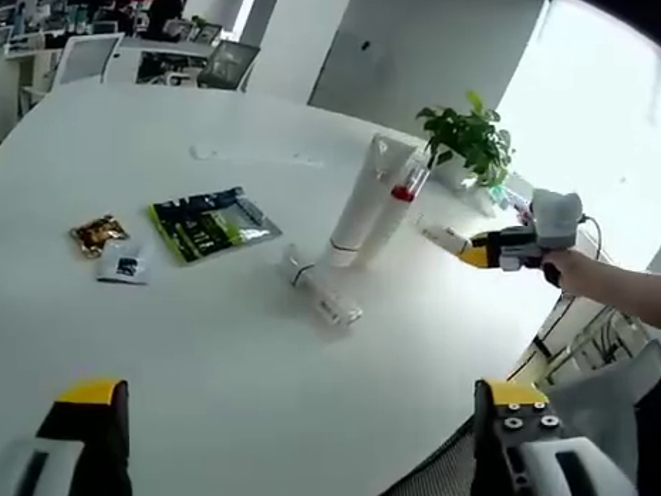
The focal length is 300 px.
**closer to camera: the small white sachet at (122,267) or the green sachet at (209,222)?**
small white sachet

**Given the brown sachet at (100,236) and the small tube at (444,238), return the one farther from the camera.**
small tube

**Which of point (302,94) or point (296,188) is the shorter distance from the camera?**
point (296,188)

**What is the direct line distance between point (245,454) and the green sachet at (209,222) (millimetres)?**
287

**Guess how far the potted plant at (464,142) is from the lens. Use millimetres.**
922

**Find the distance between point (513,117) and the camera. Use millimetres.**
2029

